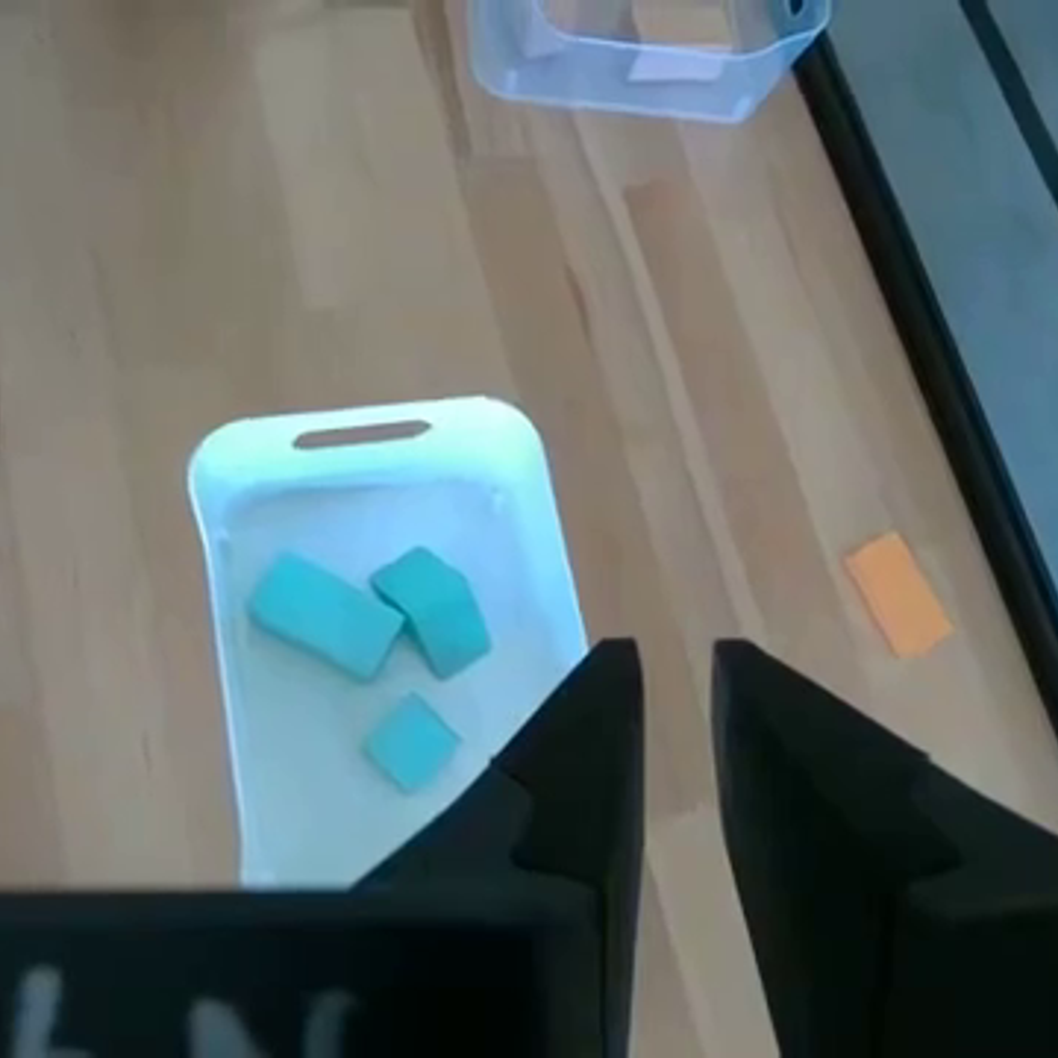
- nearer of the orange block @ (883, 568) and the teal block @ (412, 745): the teal block
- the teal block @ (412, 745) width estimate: 3 centimetres
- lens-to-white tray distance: 44 centimetres
